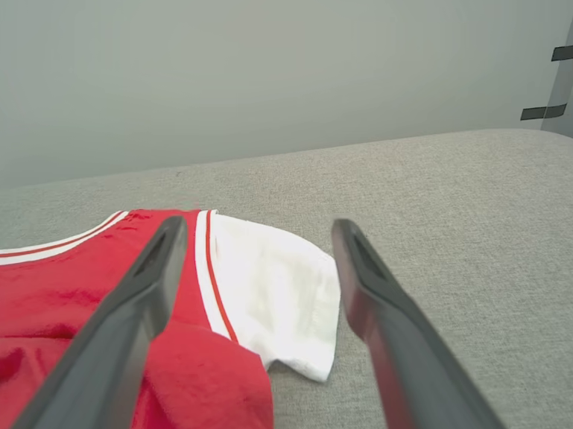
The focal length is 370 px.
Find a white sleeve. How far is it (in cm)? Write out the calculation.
Location: (274, 272)
Edges: (215, 282), (338, 315)
Size in the image = √((338 - 215)² + (315 - 282)²) = 127 px
Actual size ≈ 8.7 cm
Depth = focal length · actual size / size in the image = 370 · 8.7 / 127 = 25.3 cm
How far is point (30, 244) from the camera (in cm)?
34.3
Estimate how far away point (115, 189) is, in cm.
42.2
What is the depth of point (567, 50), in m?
0.510
